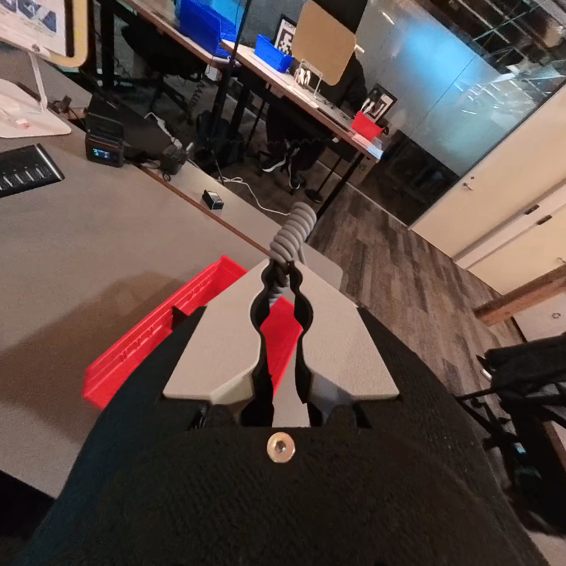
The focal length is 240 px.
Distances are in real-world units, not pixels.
### What distance separates point column 227, row 491 from point column 548, row 21?
4.39 meters.

### Camera distance of point column 548, row 21?
2.36 meters.

### What is the depth value of point column 321, row 151?
2.12 meters.

